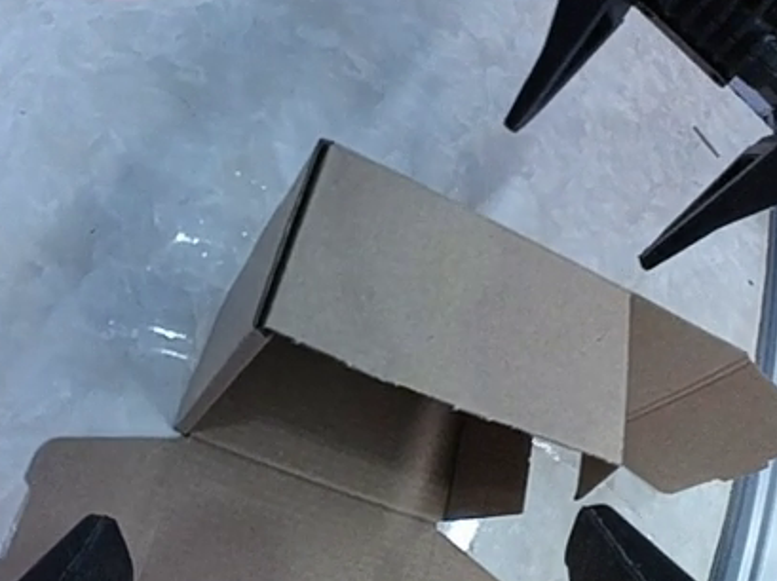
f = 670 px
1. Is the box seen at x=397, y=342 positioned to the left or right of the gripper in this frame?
Right.
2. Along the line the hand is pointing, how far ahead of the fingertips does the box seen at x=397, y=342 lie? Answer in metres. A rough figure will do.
0.07 metres.
